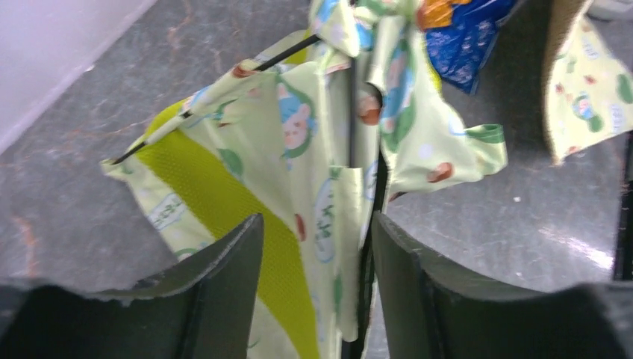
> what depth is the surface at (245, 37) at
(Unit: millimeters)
The surface at (245, 37) sits about 434 mm away.
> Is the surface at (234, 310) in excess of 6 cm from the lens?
Yep
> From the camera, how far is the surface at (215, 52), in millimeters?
Close to 418 mm.
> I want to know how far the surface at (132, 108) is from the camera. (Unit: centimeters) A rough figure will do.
The surface at (132, 108) sits about 37 cm away.
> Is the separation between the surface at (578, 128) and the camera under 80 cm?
Yep
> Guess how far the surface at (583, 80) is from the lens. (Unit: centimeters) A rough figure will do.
About 50 cm from the camera.
